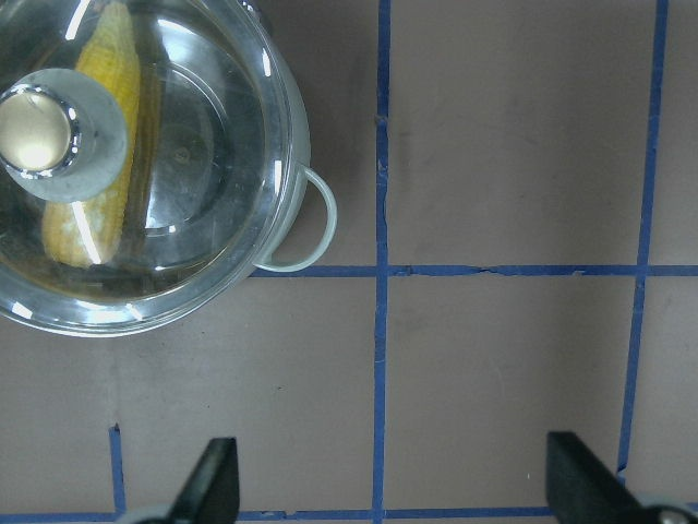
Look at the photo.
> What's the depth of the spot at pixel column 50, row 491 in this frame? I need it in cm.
46.8 centimetres
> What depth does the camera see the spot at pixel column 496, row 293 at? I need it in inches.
17.8 inches
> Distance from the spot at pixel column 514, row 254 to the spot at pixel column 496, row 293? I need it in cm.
3.7 centimetres
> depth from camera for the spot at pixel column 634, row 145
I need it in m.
0.437 metres
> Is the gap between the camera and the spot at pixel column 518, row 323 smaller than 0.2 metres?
Nope
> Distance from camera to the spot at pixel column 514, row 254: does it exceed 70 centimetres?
Nope
